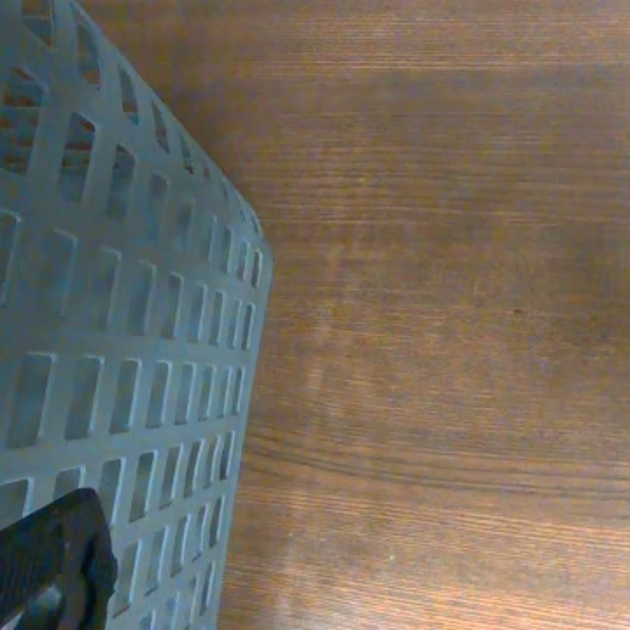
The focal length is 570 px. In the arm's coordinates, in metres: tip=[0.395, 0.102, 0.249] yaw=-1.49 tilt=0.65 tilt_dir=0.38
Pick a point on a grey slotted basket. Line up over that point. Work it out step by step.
Grey slotted basket: at (58, 382)
Going straight down, the gripper lands at: (481, 439)
Offset right in the image ≈ -0.115 m
Offset up in the image ≈ 0.024 m
Image right, in the arm's axes = (cos(yaw), sin(yaw)) = (cos(-1.49), sin(-1.49)) = (0.081, -0.997)
Image up, in the arm's axes = (-sin(yaw), cos(yaw)) = (0.997, 0.081)
Move = offset right × image right + offset up × image up = -0.115 × (0.081, -0.997) + 0.024 × (0.997, 0.081) = (0.015, 0.117) m
Goal = tip + move = (0.395, 0.102) + (0.015, 0.117) = (0.410, 0.219) m
Length of the move = √(0.015² + 0.117²) = 0.118 m
Already lined up (within 0.02 m)? 0.118 ≥ 0.02, so no
